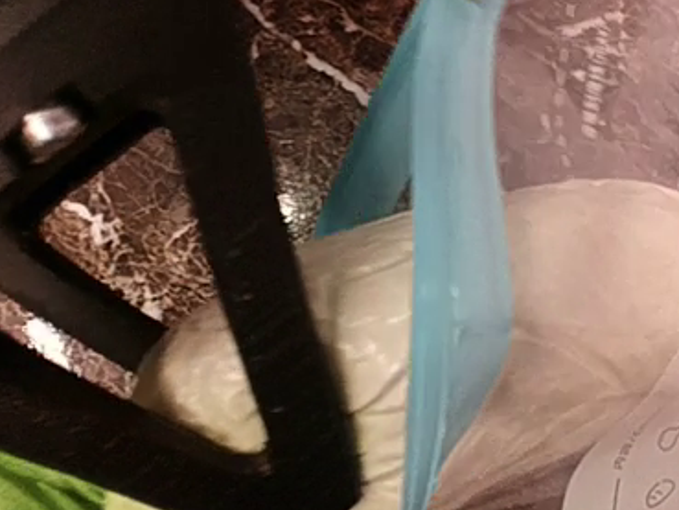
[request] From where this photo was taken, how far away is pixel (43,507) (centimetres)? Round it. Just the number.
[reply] 9
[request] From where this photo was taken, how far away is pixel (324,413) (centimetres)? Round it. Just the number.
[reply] 8
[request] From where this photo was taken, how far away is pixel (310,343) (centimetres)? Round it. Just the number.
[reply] 7
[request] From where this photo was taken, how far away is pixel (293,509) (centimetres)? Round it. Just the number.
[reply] 8
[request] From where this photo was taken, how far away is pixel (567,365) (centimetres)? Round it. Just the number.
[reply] 9
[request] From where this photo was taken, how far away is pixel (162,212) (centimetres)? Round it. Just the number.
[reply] 23
